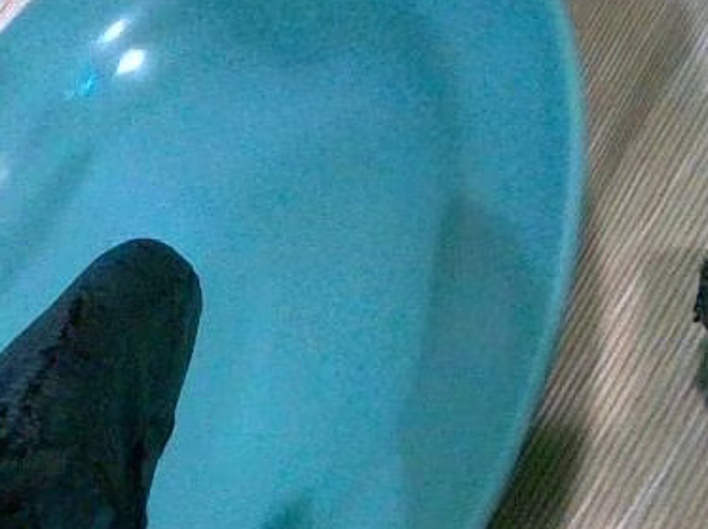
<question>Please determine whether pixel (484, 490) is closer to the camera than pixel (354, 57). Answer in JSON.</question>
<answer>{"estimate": true}</answer>
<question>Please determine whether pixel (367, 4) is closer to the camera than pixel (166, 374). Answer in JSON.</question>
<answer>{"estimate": false}</answer>
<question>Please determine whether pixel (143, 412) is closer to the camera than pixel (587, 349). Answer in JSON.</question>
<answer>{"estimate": true}</answer>
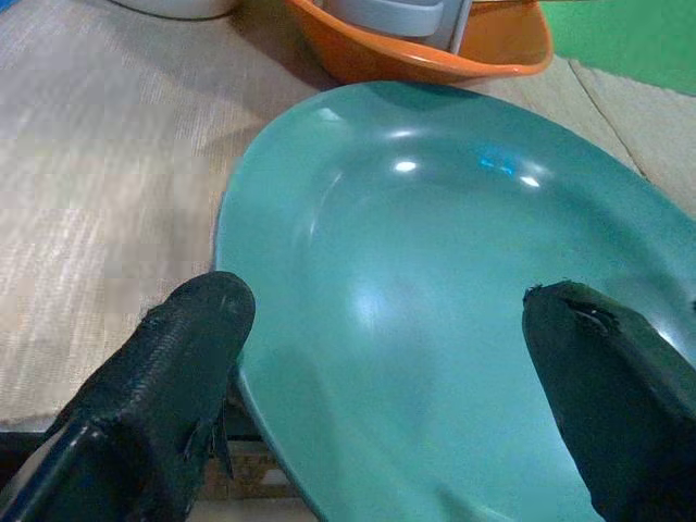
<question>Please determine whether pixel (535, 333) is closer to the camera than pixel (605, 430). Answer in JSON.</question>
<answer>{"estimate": false}</answer>
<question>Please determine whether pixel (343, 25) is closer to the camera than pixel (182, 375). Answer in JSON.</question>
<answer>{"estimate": false}</answer>
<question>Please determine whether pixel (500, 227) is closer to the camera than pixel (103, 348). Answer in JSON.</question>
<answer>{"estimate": false}</answer>
